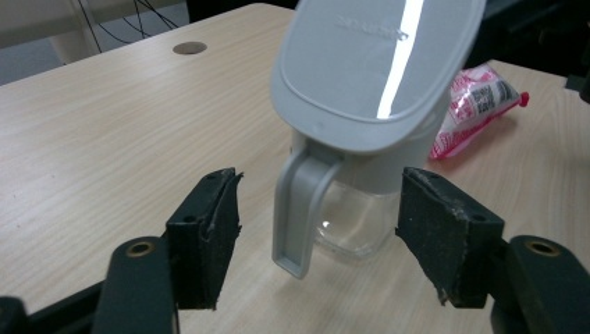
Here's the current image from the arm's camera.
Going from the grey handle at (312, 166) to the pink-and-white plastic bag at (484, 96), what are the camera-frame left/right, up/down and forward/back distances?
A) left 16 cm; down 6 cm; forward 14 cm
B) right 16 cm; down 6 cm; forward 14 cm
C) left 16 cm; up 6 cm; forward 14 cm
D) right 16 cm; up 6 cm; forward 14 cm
D
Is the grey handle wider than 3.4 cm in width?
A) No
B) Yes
A
